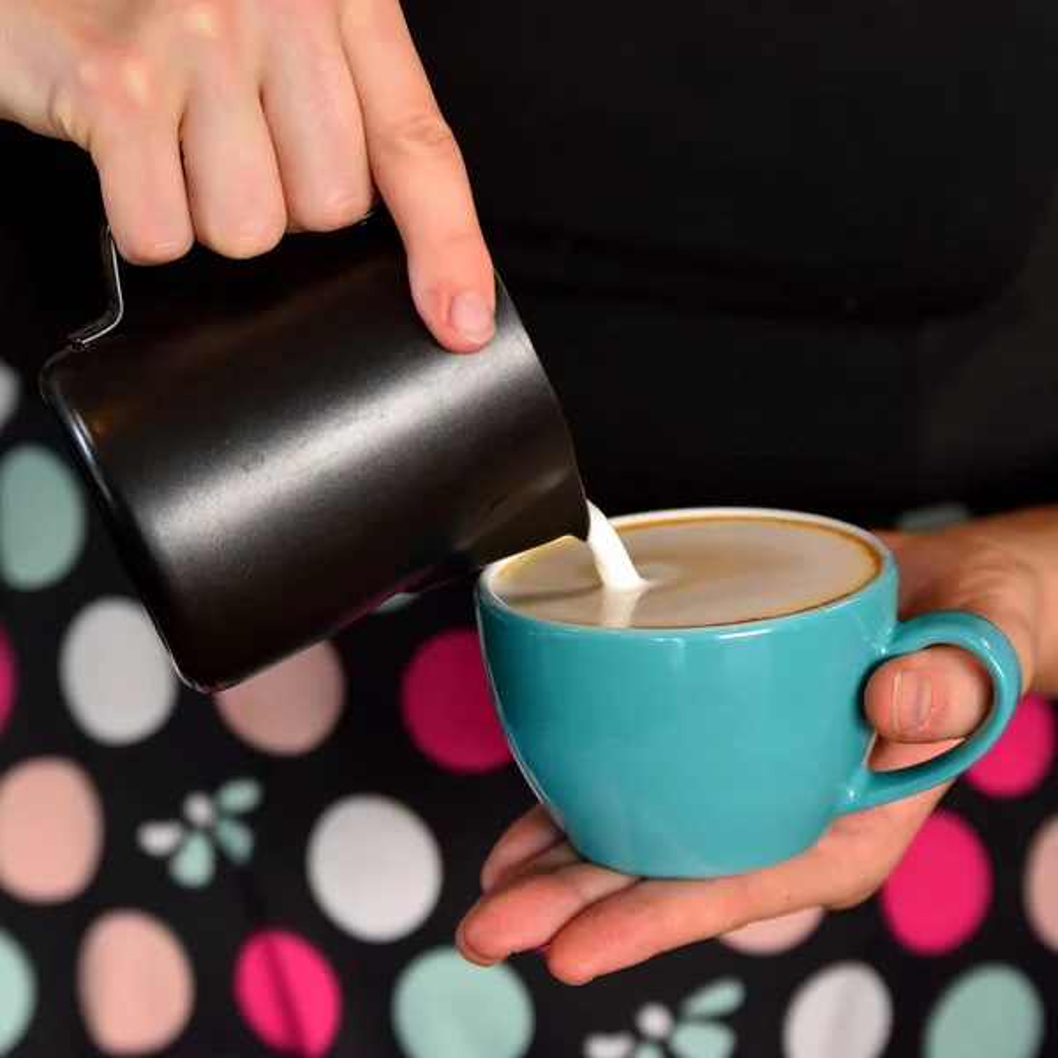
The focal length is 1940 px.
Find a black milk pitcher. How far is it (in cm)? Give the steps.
Pixel: (305, 443)
Endpoints: (67, 432), (570, 454)
Span in the image = √((570 - 67)² + (454 - 432)²) = 503 px
Real span ≈ 10.5 cm
Depth = focal length × real span / span in the image = 1940 × 10.5 / 503 = 40.5 cm
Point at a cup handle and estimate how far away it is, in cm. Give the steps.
Pixel: (970, 746)
Endpoints: (875, 806), (991, 623)
Span in the image = √((991 - 875)² + (806 - 623)²) = 217 px
Real span ≈ 5.1 cm
Depth = focal length × real span / span in the image = 1940 × 5.1 / 217 = 45.6 cm
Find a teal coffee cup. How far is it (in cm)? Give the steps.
Pixel: (720, 720)
Endpoints: (508, 736), (1016, 693)
Span in the image = √((1016 - 508)² + (736 - 693)²) = 510 px
Real span ≈ 11.7 cm
Depth = focal length × real span / span in the image = 1940 × 11.7 / 510 = 44.5 cm
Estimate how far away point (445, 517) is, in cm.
41.6
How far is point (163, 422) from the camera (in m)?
0.40
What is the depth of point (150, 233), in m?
0.40
